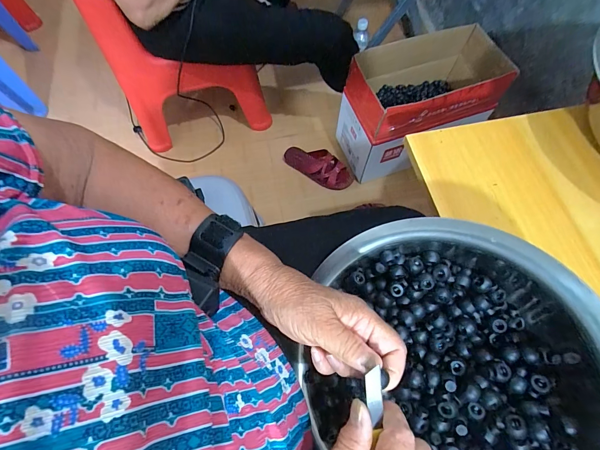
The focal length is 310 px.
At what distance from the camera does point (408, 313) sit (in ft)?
1.089

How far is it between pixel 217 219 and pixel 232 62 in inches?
27.35

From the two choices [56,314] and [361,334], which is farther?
[361,334]

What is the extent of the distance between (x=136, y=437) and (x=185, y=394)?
3.6 centimetres

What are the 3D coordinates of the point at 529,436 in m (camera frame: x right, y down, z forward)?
(0.188, 0.172, 0.257)

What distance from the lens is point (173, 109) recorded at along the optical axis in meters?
1.068

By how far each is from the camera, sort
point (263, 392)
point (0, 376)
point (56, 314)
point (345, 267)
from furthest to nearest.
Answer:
point (345, 267) > point (263, 392) > point (56, 314) > point (0, 376)

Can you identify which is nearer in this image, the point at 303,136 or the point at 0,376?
the point at 0,376

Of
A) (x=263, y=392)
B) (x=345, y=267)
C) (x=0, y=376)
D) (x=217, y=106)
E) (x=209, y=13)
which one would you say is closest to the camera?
(x=0, y=376)

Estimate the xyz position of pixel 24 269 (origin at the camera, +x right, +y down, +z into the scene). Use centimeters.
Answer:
(-13.1, 2.1, 14.9)

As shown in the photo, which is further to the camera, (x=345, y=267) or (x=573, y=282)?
(x=345, y=267)

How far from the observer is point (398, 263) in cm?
34.8

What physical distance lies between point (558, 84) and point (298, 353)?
99.4 cm

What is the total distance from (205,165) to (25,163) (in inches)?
32.89

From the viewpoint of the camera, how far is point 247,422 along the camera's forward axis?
0.215m

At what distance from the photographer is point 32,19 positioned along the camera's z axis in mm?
1186

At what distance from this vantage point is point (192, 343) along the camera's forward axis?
19.2 cm

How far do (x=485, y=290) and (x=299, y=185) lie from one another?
753mm

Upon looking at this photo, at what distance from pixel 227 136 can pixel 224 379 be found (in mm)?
953

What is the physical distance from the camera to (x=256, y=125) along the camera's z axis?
1.053 metres

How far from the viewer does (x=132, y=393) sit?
147 millimetres

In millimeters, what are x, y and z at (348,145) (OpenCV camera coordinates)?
(152, -250, 992)

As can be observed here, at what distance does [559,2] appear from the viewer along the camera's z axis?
2.625 ft
